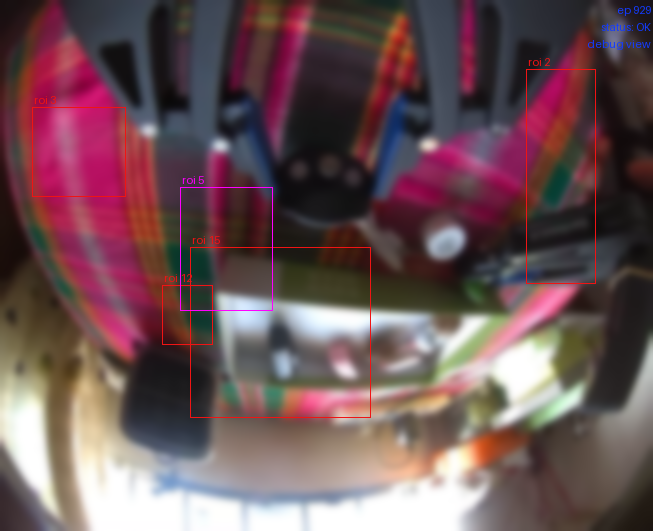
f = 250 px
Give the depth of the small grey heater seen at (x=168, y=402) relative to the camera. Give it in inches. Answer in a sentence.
I'd say 7.7 inches.
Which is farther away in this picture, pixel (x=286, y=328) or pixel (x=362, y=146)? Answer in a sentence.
Pixel (x=286, y=328) is further away.
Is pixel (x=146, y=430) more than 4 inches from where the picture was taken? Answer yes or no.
Yes
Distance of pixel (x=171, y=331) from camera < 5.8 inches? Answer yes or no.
No
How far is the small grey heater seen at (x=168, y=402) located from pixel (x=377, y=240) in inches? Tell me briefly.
~10.4 inches
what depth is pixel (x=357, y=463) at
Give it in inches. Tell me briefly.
About 18.7 inches from the camera.
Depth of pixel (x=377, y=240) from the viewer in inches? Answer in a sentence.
That's 6.0 inches.
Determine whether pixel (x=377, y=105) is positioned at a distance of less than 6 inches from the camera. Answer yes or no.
Yes
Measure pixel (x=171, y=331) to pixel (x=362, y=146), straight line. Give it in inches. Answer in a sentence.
It comes to 9.9 inches.
